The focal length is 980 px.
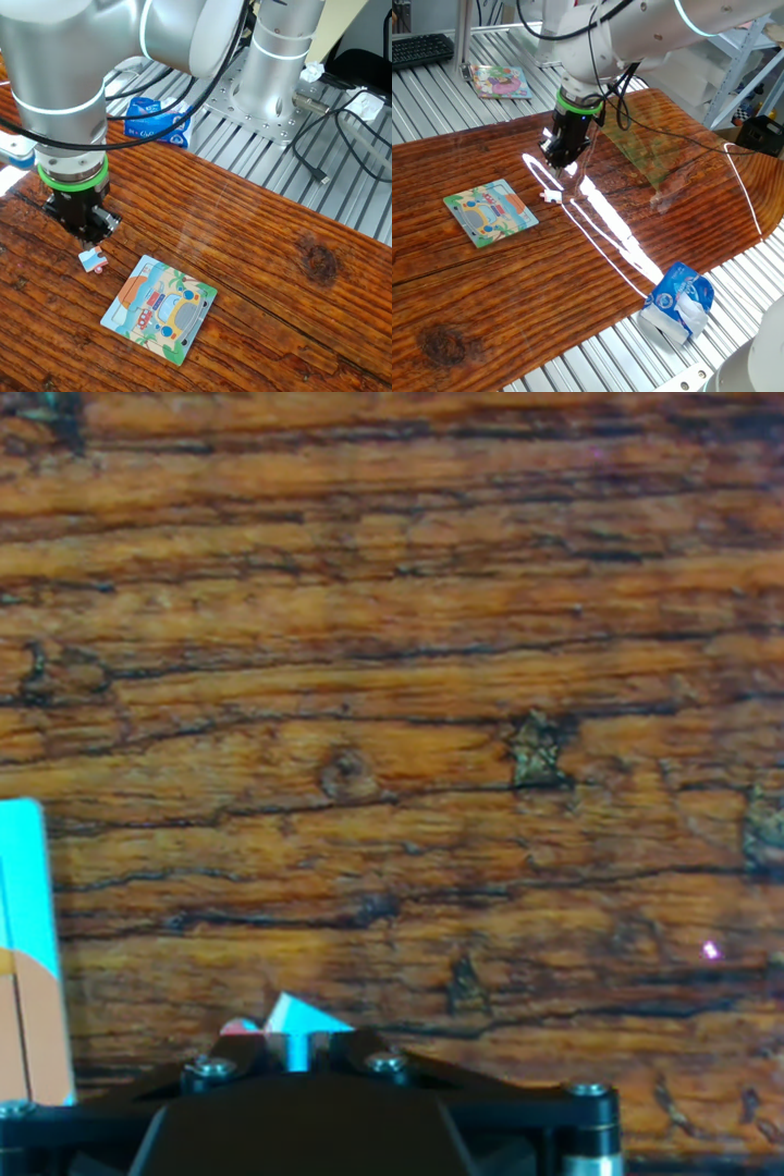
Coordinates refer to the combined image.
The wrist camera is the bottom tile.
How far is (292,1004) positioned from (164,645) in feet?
0.389

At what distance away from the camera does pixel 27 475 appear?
28.2cm

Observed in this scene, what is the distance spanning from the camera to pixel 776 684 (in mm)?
316

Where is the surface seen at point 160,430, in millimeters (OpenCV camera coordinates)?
(-68, -103, 285)

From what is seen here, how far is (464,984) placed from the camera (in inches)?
12.38

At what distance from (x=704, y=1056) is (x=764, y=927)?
1.82 inches

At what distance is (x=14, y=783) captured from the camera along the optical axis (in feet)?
0.956

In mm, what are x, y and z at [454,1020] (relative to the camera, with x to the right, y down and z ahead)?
(20, 75, 315)

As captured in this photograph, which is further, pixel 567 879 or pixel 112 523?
pixel 567 879

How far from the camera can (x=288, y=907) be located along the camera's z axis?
0.305 metres

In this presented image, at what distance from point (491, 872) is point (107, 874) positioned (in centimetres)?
12.0

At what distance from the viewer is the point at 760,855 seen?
0.321 meters

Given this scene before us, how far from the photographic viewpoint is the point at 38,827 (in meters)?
0.290

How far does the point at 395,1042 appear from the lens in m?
0.313

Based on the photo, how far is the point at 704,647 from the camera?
0.312 m

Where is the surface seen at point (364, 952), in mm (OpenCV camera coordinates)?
(-9, 53, 310)

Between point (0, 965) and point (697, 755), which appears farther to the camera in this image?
point (697, 755)

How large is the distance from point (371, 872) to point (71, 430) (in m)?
0.159

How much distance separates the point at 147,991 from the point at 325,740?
97 mm
